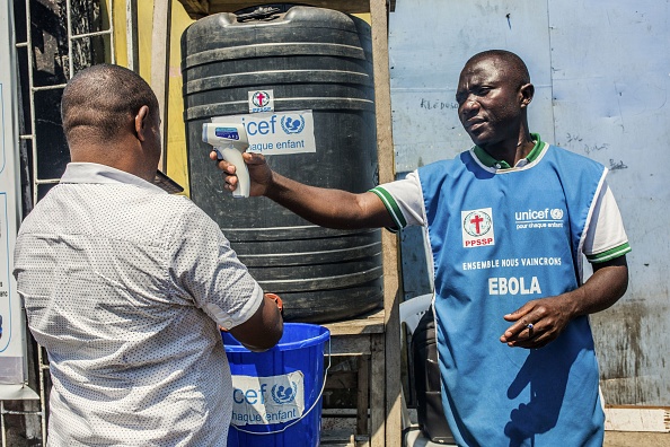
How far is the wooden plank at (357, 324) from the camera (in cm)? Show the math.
Edges: (322, 325), (383, 309)
Real span: about 27.2 cm
Span in the image = sqrt((383 - 322)^2 + (325 - 309)^2) = 63 px
Focal length: about 710 px
Depth = focal length * real span / span in the image = 710 * 27.2 / 63 = 306.5 cm
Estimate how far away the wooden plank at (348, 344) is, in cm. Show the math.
Edges: (331, 346), (371, 345)
Real span: about 17.6 cm
Span in the image = sqrt((371 - 331)^2 + (346 - 345)^2) = 40 px
Depth = focal length * real span / span in the image = 710 * 17.6 / 40 = 312.4 cm
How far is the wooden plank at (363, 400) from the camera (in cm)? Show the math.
Edges: (363, 355), (362, 435)
Real span: about 38.2 cm
Span in the image = sqrt((363 - 362)^2 + (435 - 355)^2) = 80 px
Depth = focal length * real span / span in the image = 710 * 38.2 / 80 = 339.0 cm
